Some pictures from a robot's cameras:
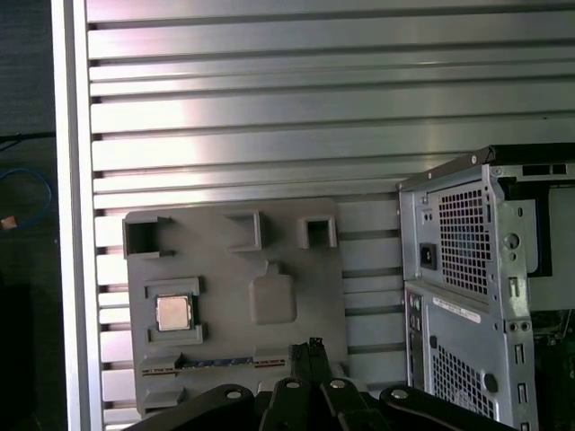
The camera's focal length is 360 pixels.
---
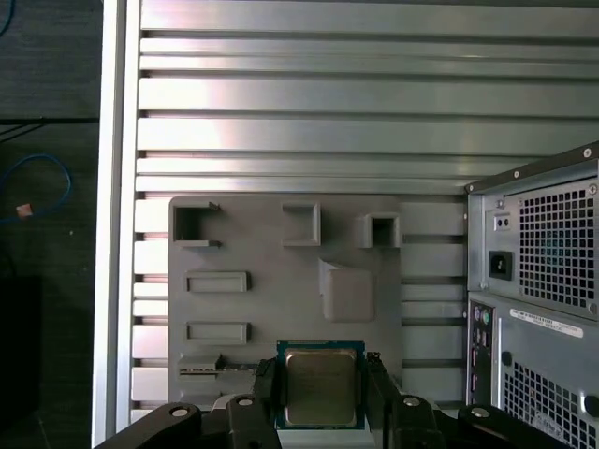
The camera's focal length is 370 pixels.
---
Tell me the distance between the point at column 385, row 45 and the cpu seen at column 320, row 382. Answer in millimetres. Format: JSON {"result_mm": 333}
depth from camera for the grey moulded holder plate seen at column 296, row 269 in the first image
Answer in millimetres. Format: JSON {"result_mm": 366}
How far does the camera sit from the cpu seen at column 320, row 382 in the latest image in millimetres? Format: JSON {"result_mm": 149}
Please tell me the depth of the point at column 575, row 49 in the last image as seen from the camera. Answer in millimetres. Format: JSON {"result_mm": 367}
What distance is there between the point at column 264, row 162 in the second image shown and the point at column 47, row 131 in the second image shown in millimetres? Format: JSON {"result_mm": 1198}
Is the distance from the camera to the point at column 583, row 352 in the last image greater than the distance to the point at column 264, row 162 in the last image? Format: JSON {"result": false}
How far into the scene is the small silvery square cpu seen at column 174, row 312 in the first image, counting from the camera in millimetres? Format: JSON {"result_mm": 348}
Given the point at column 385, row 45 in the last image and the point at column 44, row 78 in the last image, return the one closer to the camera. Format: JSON {"result": "point at column 385, row 45 in the last image"}
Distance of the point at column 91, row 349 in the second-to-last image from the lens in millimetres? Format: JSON {"result_mm": 364}
